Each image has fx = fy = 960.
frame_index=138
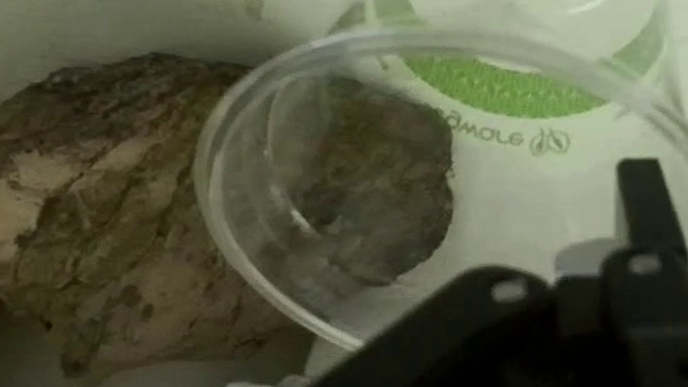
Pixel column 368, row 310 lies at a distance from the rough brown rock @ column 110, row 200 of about 3.5 in.
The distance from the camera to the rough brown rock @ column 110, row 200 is 10.6 in.
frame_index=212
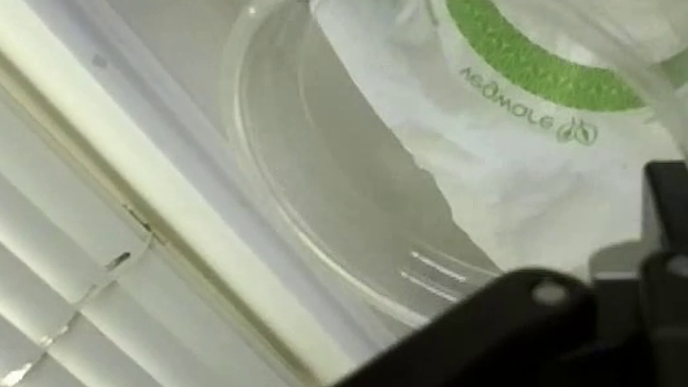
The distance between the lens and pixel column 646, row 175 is 6.2 in.
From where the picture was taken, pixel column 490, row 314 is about 4.6 in away.
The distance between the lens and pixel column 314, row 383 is 19.7 in.
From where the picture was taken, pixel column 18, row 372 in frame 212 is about 16.0 in away.
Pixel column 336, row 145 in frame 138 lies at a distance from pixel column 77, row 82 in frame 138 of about 3.1 in.
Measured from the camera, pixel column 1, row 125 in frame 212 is 15.6 in away.
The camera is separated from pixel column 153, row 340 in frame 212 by 17.4 in.
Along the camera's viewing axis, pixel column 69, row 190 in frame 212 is 16.4 in out.
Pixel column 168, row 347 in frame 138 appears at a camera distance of 12.2 in.
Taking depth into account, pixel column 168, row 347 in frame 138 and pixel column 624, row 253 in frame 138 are 8.1 in apart.
